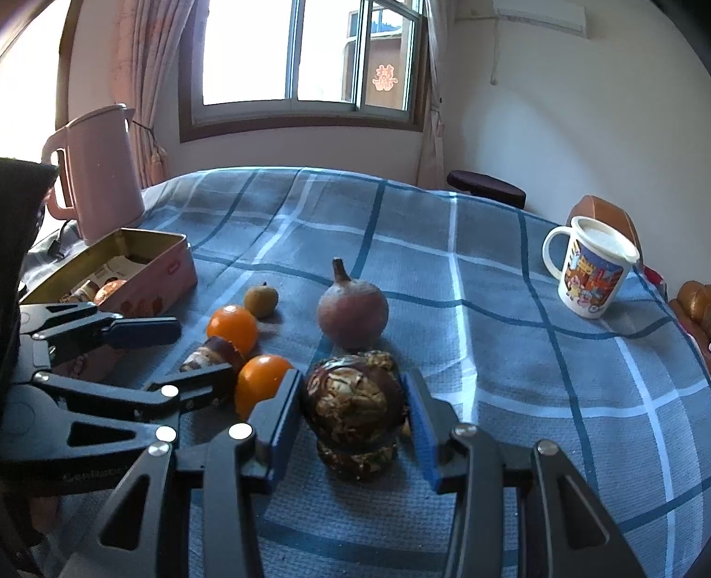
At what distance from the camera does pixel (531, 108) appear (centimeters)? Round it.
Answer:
159 cm
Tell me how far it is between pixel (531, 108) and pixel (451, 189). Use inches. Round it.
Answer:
42 in
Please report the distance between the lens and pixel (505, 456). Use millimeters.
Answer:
64 mm
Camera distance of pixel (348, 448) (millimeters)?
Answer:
94 mm
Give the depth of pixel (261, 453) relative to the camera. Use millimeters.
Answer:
66 mm
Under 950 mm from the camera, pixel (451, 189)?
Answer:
no
